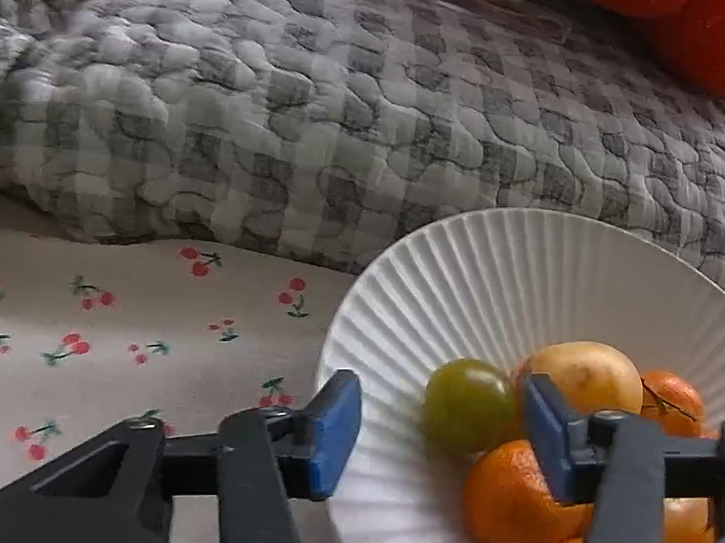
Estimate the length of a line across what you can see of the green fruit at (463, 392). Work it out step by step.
True size ≈ 3.0 cm
Endpoints: (454, 360), (480, 452)
Apparent size = √((480 − 454)² + (452 − 360)²) = 96 px
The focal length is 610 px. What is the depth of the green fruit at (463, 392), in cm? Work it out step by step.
Depth = focal length × true size ÷ apparent size = 610 × 3.0 ÷ 96 = 19.1 cm
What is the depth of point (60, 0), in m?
0.267
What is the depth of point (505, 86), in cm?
27.8
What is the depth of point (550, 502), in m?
0.161
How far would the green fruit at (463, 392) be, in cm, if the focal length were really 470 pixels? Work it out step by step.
Depth = focal length × true size ÷ apparent size = 470 × 3.0 ÷ 96 = 14.7 cm
